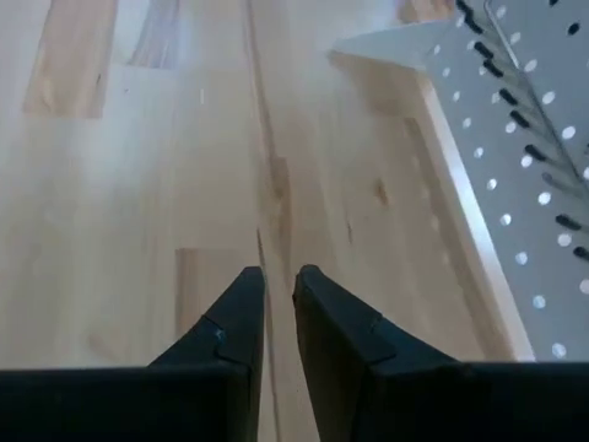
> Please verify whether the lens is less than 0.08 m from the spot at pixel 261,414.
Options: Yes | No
No
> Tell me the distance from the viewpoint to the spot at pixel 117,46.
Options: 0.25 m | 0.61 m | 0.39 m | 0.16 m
0.25 m
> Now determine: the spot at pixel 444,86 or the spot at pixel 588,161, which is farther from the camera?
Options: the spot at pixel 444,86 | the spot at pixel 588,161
the spot at pixel 444,86
